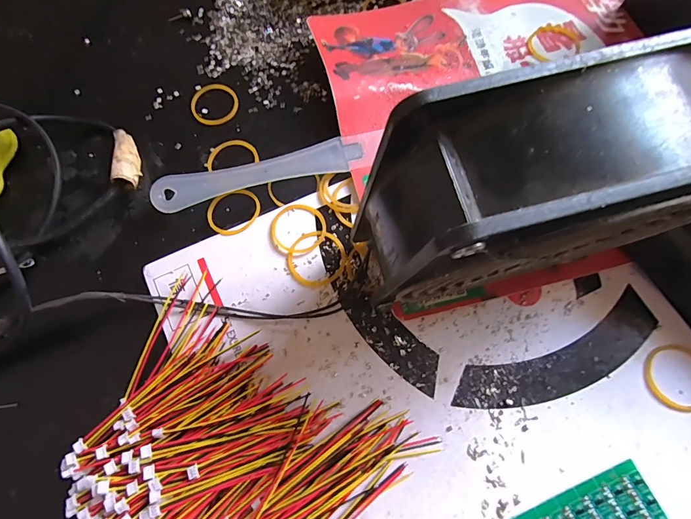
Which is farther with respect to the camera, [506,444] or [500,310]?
[500,310]

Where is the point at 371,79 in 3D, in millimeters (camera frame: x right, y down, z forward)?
(14, -105, 230)

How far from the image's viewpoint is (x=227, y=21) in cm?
26.0

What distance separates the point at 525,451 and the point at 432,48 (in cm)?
23.2

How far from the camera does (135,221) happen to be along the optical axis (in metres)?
0.217

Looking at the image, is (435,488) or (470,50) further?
(470,50)

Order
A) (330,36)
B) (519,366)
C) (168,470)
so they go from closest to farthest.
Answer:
(168,470), (519,366), (330,36)

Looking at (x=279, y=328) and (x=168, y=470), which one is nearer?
(x=168, y=470)

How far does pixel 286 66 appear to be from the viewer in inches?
9.94

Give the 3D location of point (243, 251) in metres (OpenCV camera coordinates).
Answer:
(-0.057, -0.004, 0.208)

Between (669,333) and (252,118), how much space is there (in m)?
0.256

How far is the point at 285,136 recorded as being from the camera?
236 millimetres

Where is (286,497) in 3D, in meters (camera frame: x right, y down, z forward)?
(-0.027, 0.104, 0.169)

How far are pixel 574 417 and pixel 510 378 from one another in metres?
0.032

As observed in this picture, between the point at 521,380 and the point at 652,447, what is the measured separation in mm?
63

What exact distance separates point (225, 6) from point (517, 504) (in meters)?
0.336

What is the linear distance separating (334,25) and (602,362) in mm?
242

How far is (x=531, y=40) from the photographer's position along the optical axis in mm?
257

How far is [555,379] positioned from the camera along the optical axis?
0.199m

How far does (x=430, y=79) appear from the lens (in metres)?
0.240

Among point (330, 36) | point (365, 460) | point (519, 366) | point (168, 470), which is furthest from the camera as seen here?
point (330, 36)

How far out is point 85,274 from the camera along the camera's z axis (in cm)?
20.4

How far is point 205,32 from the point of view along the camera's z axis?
258 mm
